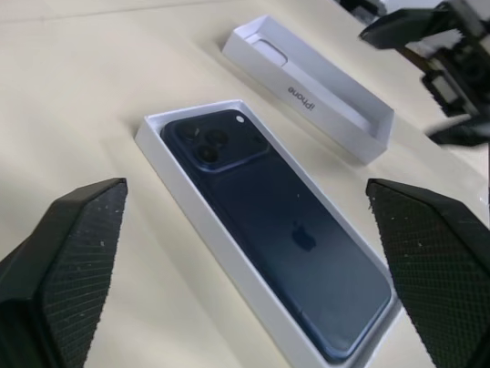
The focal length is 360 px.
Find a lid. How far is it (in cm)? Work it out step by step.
Location: (324, 113)
Edge pixels: (237, 27), (387, 143)
Apparent size = sqrt((387 - 237)**2 + (143 - 27)**2) = 190 px
Actual size ~ 18.0 cm
Depth = focal length * actual size / apparent size = 360 * 18.0 / 190 = 34.1 cm
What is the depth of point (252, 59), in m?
0.326
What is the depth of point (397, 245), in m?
0.086
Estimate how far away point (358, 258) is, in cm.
21.9
